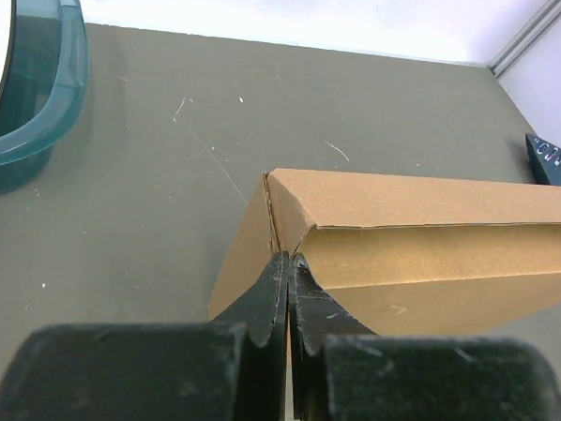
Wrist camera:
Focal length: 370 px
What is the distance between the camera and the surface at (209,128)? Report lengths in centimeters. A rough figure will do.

42 centimeters

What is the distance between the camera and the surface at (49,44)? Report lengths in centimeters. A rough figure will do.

41 centimeters

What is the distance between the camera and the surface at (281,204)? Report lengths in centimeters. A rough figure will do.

15 centimeters

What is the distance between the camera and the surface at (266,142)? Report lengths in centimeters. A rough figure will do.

43 centimeters

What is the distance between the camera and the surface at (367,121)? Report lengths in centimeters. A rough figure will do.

51 centimeters

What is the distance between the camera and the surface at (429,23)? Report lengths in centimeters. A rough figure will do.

63 centimeters

